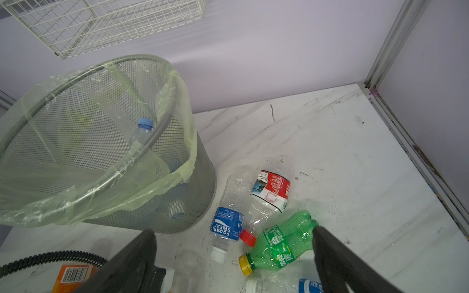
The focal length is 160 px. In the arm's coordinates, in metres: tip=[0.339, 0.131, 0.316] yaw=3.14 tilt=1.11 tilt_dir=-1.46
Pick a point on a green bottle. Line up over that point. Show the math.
Green bottle: pixel (284, 241)
Spot straight below the gripper: (264, 261)
Offset right in the image ≈ 0.038 m
Offset up in the image ≈ 0.028 m
Image right, in the arm's axes = (cos(yaw), sin(yaw)) = (cos(3.14), sin(3.14)) = (-1.000, 0.002)
Image up, in the arm's axes = (-sin(yaw), cos(yaw)) = (-0.002, -1.000)
Move = offset right × image right + offset up × image up = 0.038 × (-1.000, 0.002) + 0.028 × (-0.002, -1.000) = (-0.038, -0.028) m
Target = tip + move = (0.339, 0.131) + (-0.038, -0.028) = (0.301, 0.103) m
Distance to move = √((-0.038)² + (-0.028)²) = 0.047 m
Lined up before the move (within 0.02 m)? 0.047 ≥ 0.02, so no
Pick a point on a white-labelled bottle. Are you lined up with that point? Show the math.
White-labelled bottle: pixel (266, 204)
Spot straight below the gripper: (264, 261)
Offset right in the image ≈ 0.014 m
Offset up in the image ≈ 0.097 m
Image right, in the arm's axes = (cos(yaw), sin(yaw)) = (cos(3.14), sin(3.14)) = (-1.000, 0.002)
Image up, in the arm's axes = (-sin(yaw), cos(yaw)) = (-0.002, -1.000)
Move = offset right × image right + offset up × image up = 0.014 × (-1.000, 0.002) + 0.097 × (-0.002, -1.000) = (-0.014, -0.097) m
Target = tip + move = (0.339, 0.131) + (-0.014, -0.097) = (0.325, 0.034) m
Distance to move = √((-0.014)² + (-0.097)²) = 0.098 m
Lined up (within 0.02 m)? 0.098 ≥ 0.02, so no
